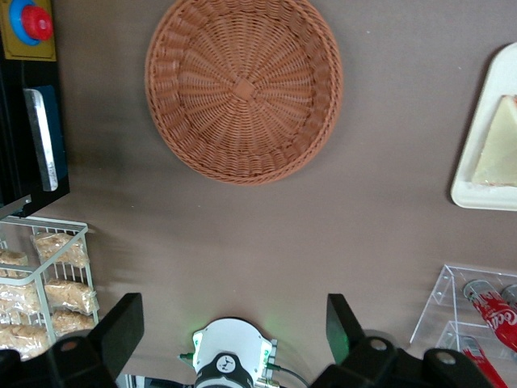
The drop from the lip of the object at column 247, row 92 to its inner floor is 4 centimetres.
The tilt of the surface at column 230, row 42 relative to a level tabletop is 5 deg.
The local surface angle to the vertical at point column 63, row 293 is 80 deg.
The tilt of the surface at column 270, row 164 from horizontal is 57 deg.
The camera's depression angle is 65 deg.
